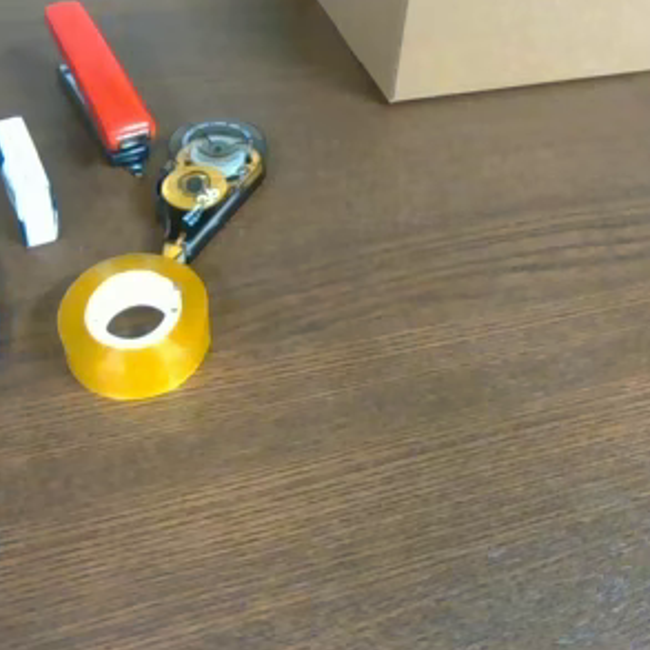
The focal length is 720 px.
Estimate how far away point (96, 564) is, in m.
0.22
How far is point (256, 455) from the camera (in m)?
0.25
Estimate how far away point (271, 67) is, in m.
0.42
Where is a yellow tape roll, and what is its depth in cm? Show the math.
Pixel: (131, 367)
Opposite edges: (58, 331), (207, 321)
Span in the image = sqrt((207 - 58)**2 + (331 - 321)**2) = 149 px
Physical span ~ 5.2 cm
Depth = focal length * physical span / span in the image = 720 * 5.2 / 149 = 25.1 cm
